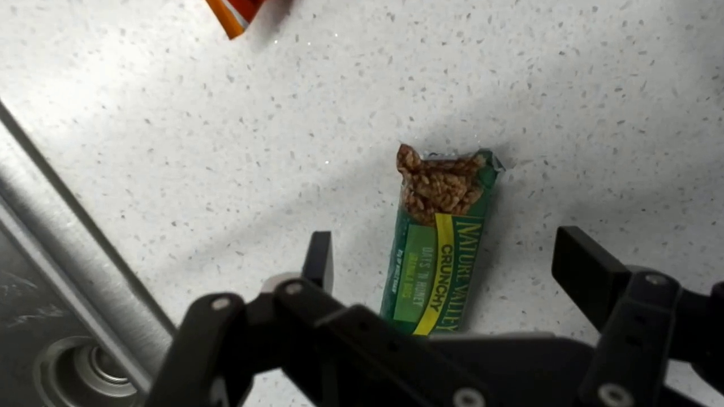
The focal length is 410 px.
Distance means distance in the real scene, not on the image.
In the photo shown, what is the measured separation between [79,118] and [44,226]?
0.065 metres

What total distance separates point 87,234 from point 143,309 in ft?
0.168

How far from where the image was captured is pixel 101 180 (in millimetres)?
214

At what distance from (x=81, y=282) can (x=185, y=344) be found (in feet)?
0.604

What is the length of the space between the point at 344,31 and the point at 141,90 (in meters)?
0.102

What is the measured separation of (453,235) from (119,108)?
0.569ft

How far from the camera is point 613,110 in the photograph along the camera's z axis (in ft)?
0.642

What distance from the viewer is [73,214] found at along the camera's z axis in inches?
8.60

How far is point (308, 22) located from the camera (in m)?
0.189

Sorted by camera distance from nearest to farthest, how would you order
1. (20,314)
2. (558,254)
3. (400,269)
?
(558,254)
(400,269)
(20,314)

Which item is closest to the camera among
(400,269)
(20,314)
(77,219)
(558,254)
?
(558,254)

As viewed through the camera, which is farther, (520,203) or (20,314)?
(20,314)

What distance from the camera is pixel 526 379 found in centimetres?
8.3

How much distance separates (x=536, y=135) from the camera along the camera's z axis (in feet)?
0.657

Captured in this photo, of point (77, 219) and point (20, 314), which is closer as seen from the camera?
point (77, 219)

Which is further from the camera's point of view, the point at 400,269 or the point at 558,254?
the point at 400,269

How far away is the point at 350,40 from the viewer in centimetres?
19.0

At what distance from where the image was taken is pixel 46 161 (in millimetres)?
212

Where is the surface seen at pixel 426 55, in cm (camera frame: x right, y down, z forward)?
(2.8, -6.7, 19.1)

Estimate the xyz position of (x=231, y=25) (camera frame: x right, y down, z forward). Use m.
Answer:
(-0.055, -0.071, 0.168)

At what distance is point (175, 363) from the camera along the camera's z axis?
0.279 feet

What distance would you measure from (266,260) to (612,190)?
7.18 inches

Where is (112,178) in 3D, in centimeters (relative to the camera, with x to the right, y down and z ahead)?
(-13.1, -1.0, 21.3)
